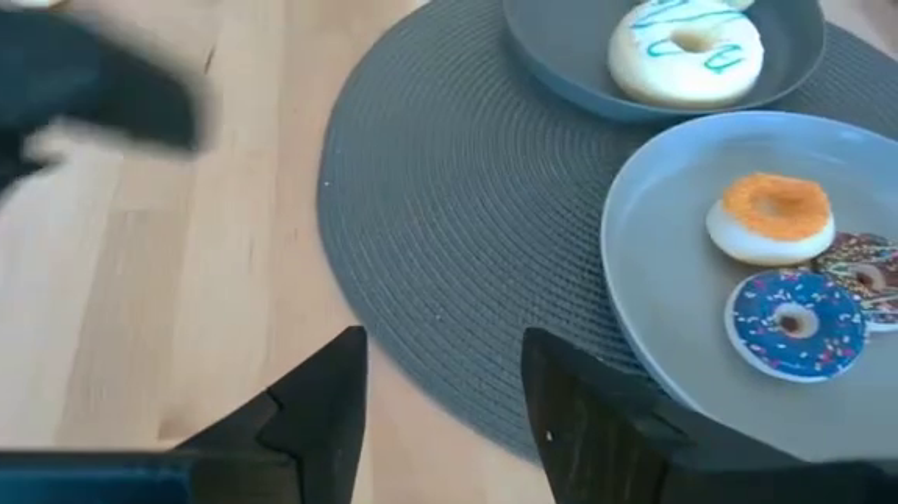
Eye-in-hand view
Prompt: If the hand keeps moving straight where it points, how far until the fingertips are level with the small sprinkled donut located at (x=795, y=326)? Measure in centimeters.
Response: 9.3

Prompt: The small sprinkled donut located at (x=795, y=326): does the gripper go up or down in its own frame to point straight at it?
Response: down

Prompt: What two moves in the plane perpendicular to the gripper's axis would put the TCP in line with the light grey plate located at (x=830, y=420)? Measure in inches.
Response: 6.7 to the right and 2.9 down

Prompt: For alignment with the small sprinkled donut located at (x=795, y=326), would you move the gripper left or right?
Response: right

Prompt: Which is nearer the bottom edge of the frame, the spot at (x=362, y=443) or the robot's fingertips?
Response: the spot at (x=362, y=443)

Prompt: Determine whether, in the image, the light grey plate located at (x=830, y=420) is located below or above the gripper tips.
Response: below

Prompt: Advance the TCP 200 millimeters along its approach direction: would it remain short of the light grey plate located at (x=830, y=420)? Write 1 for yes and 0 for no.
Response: 0

